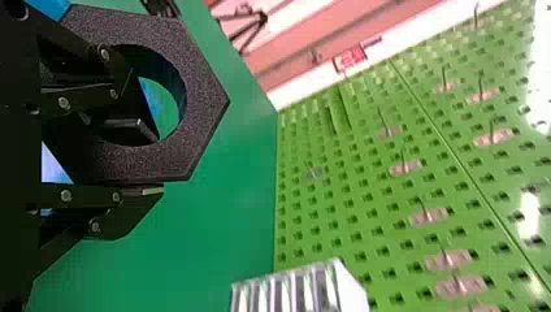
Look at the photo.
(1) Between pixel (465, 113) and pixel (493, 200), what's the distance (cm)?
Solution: about 25.6 centimetres
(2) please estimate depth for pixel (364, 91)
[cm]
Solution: about 96.3 centimetres
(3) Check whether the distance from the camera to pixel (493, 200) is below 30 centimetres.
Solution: no
